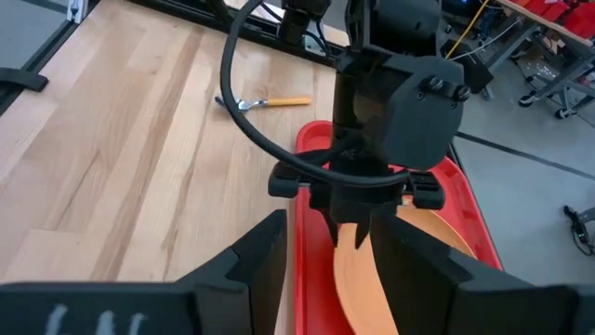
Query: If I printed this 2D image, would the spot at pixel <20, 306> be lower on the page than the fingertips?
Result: yes
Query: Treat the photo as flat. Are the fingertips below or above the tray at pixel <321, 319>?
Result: above
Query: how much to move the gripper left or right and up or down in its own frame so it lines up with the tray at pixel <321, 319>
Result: right: 1.6cm, down: 23.3cm
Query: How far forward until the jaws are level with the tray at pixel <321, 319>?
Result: approx. 17.0cm
